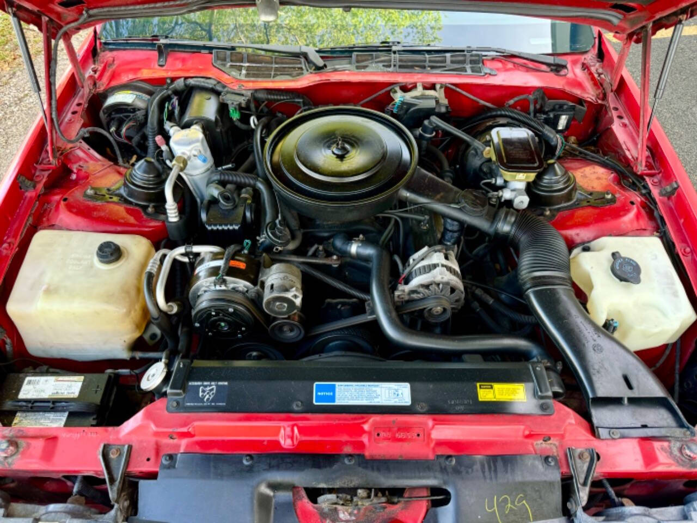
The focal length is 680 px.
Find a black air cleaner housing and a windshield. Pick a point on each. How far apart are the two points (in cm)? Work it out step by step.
Black air cleaner housing: at (340, 162), depth: about 153.6 cm
Windshield: at (362, 30), depth: about 208.4 cm
Difference in the image plane: about 48.7 cm
Depth difference = 208.4 - 153.6 = 54.8 cm
Distance = sqrt(difference in the image plane^2 + depth difference^2) = sqrt(48.7^2 + 54.8^2) = 73.3 cm
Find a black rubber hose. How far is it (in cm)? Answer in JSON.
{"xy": [418, 336], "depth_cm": 147.1}
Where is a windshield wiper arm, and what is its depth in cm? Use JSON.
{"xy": [427, 48], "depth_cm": 201.2}
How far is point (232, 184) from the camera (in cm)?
167.1
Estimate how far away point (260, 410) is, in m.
1.368
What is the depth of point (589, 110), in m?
2.009
